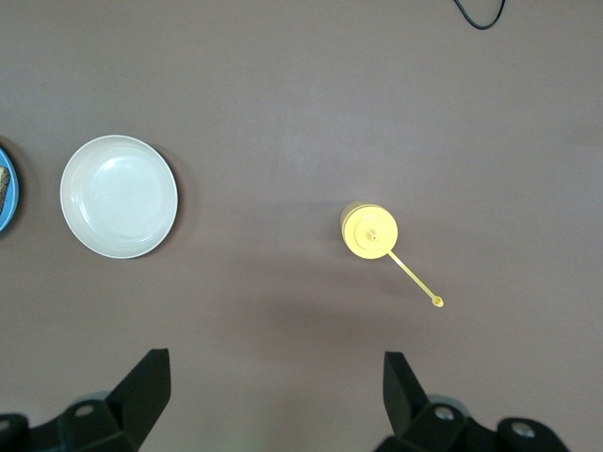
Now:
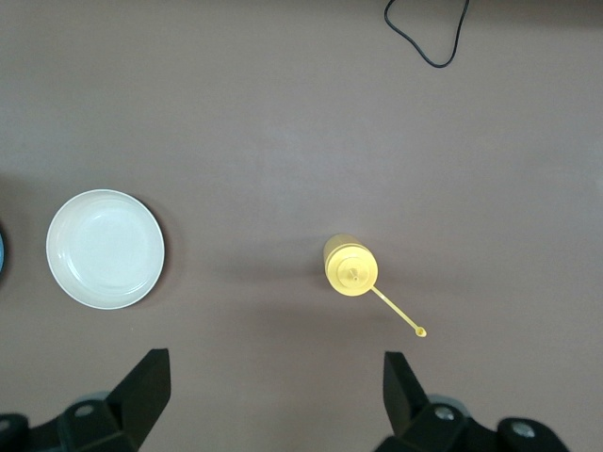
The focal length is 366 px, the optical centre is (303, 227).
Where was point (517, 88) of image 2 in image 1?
[566, 56]
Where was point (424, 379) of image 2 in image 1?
[433, 358]
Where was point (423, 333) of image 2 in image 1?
[440, 303]
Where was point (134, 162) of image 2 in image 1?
[153, 110]
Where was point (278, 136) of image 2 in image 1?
[303, 92]
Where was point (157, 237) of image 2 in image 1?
[171, 189]
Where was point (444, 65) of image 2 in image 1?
[487, 27]
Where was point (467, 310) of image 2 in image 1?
[485, 290]
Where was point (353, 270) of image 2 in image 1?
[372, 230]
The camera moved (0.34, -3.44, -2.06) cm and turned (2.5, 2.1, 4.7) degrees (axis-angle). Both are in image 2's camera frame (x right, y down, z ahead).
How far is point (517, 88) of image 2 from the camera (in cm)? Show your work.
In image 1: (566, 56)
Lens distortion: small
With the camera's turn undone = (566, 56) rotated by (-2.5, -2.1, -4.7) degrees = (528, 60)
Disparity in y = 60 - 88 = -28 px
Pixels from centre = 60 - 227 = -167 px
Depth = (focal length * move down - pixels from centre * move ahead) / disparity = (366 * (-3.44) - (-167) * (-2.06)) / (-28) = (-1259.04 - 344.02) / (-28) = -1603.06 / (-28) = 57.3 cm
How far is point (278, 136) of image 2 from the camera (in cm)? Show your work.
In image 1: (303, 92)
Lens distortion: small
With the camera's turn undone = (303, 92) rotated by (-2.5, -2.1, -4.7) degrees = (279, 111)
Disparity in y = 111 - 136 = -25 px
Pixels from centre = 111 - 227 = -116 px
Depth = (focal length * move down - pixels from centre * move ahead) / disparity = (366 * (-3.44) - (-116) * (-2.06)) / (-25) = (-1259.04 - 238.96) / (-25) = -1498 / (-25) = 59.9 cm
